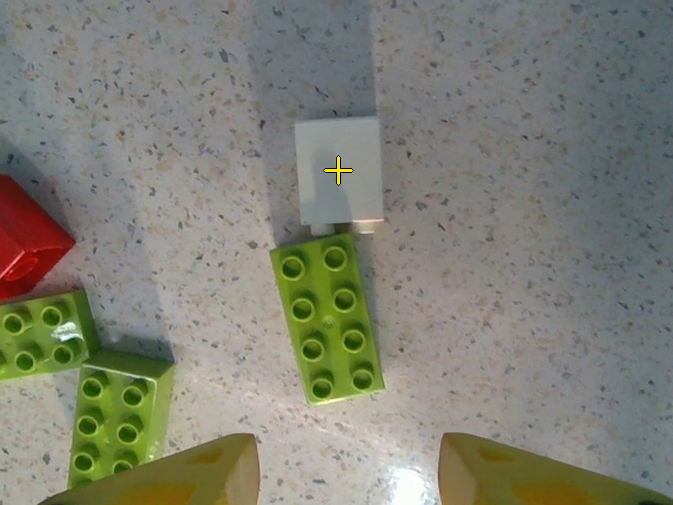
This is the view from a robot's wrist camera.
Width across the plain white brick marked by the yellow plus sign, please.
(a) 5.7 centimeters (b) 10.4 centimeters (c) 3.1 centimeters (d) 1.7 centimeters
c
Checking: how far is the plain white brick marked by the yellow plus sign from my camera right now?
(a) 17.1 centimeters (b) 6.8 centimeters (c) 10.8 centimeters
a
